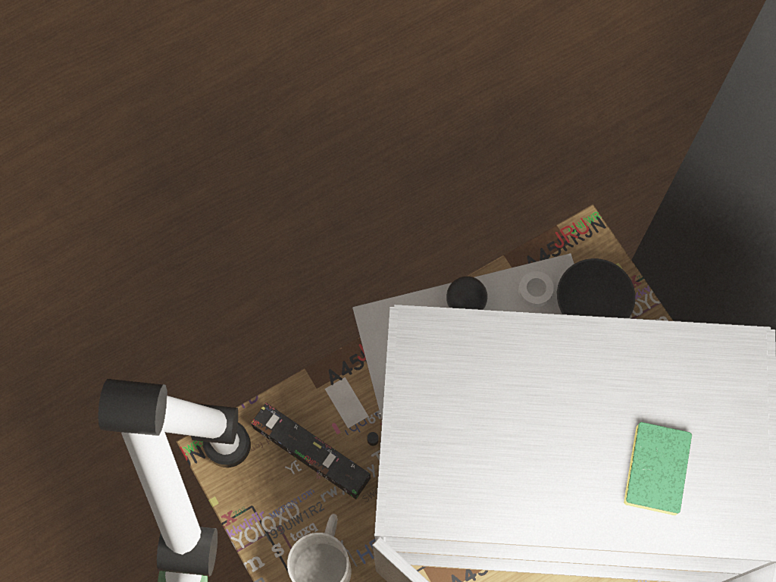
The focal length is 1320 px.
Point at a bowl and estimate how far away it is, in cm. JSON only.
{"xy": [596, 290], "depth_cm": 216.4}
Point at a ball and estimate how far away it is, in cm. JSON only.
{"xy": [467, 294], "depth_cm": 209.8}
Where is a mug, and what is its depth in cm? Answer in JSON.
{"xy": [320, 557], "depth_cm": 203.7}
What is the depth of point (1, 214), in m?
3.066
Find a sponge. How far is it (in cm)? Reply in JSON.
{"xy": [658, 468], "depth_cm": 171.7}
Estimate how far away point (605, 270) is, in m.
2.151
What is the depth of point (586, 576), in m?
2.021
